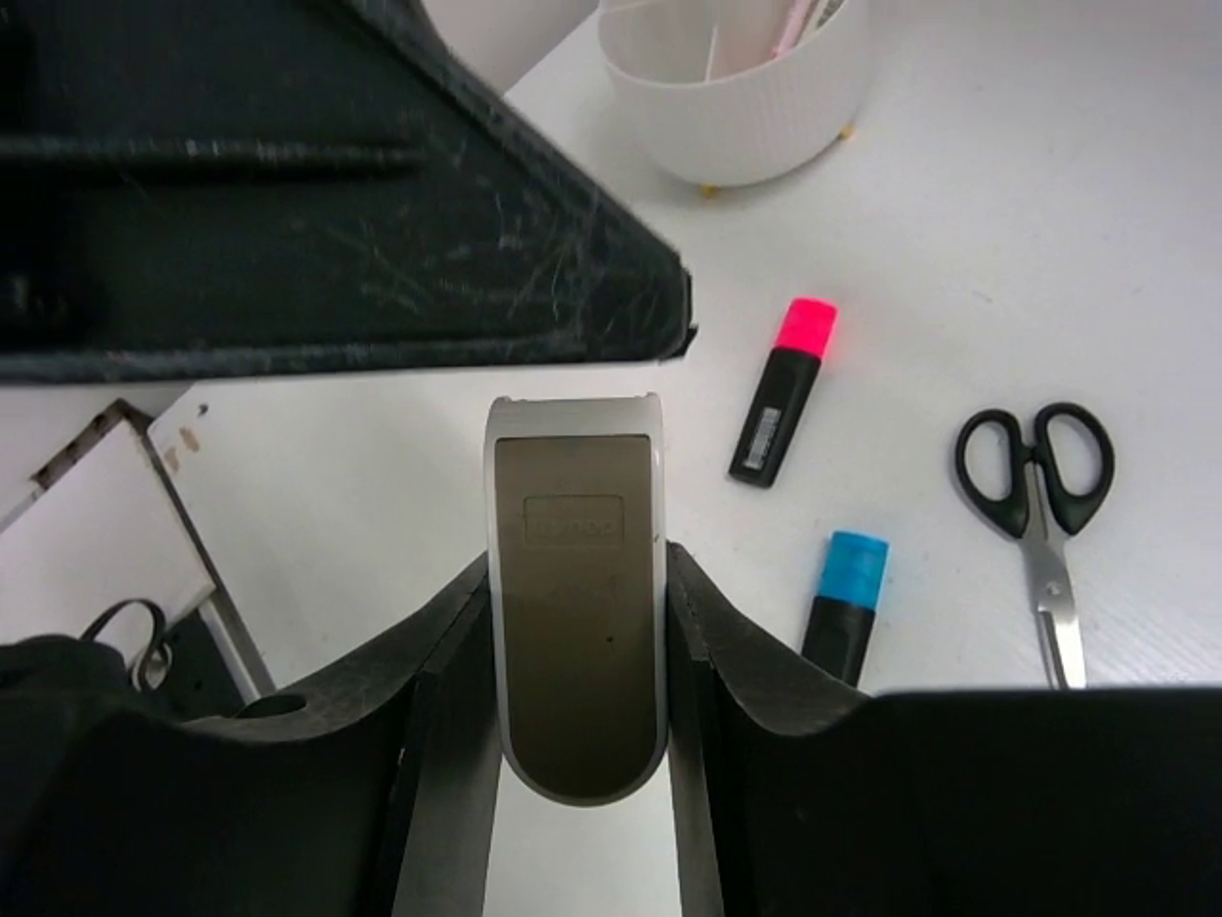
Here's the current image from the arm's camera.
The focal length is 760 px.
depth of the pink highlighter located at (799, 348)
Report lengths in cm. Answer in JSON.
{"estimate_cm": 38.9}
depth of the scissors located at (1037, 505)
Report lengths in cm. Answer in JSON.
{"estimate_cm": 32.8}
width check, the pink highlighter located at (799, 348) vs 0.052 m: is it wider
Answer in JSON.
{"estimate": false}
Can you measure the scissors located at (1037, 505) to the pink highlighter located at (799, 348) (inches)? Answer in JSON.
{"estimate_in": 5.3}
